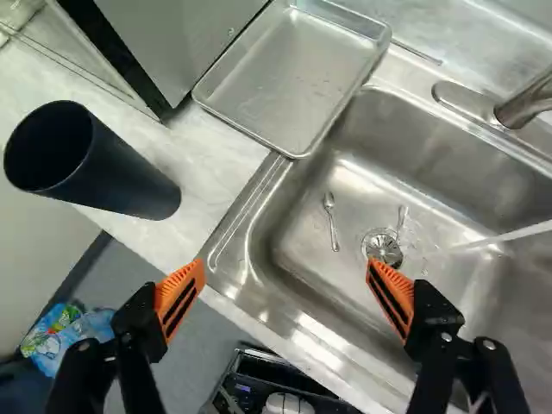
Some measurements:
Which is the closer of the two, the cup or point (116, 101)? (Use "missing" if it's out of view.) The cup.
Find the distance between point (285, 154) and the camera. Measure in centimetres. 31.2 centimetres.
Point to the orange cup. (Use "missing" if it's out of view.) missing
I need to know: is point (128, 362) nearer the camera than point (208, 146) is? Yep.
